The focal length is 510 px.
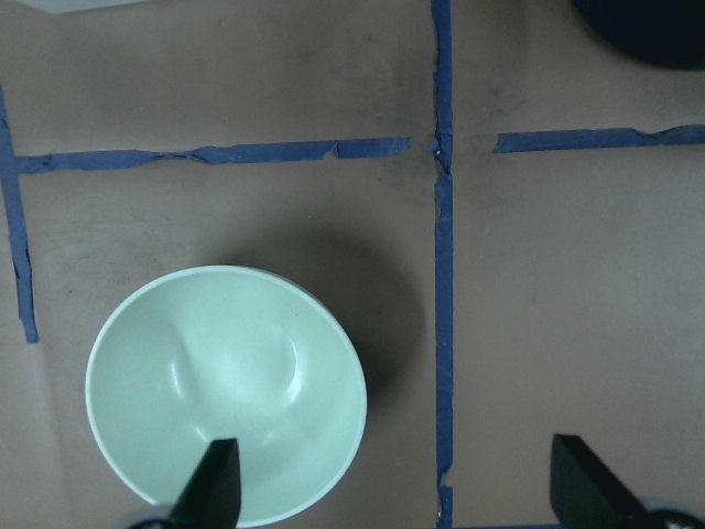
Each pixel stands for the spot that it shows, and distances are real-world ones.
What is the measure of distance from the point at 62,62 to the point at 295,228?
14.8 cm

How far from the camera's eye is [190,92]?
0.873 ft

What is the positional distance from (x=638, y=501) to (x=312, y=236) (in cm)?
20.2

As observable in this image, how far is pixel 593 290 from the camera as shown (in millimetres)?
285

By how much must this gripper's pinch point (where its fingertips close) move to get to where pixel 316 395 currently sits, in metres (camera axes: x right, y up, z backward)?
(-0.035, -0.015, -0.126)

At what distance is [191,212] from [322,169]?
7.6 centimetres

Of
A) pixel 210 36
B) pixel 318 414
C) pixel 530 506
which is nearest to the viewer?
pixel 210 36

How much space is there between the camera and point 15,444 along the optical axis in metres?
0.310

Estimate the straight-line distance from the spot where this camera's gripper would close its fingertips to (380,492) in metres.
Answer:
0.174

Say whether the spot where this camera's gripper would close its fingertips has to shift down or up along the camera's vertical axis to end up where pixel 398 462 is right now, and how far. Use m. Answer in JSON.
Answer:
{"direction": "down", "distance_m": 0.062}

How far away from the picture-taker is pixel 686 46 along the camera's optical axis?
248mm

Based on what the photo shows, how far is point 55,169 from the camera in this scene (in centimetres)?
27.5

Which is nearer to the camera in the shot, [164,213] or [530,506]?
[164,213]

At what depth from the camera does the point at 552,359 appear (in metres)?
0.293

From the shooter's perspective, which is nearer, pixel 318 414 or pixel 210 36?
pixel 210 36

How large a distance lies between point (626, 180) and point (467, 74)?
102 millimetres

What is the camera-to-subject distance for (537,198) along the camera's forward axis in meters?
0.275

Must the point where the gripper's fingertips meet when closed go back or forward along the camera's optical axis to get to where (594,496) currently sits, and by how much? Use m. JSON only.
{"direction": "back", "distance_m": 0.041}

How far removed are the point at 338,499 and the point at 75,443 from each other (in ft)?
0.540

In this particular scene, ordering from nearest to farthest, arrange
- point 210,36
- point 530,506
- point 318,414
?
point 210,36
point 318,414
point 530,506

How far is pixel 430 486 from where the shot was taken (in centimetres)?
31.1

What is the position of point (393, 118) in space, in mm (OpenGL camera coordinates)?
(18, 75, -268)

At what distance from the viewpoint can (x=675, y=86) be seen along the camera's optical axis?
262 millimetres

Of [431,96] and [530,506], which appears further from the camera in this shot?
[530,506]

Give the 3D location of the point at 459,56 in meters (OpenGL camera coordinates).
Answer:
(0.052, 0.105, -0.261)

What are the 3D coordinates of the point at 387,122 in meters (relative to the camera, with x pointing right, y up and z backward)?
(0.015, 0.073, -0.268)

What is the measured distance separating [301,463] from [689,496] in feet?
0.786
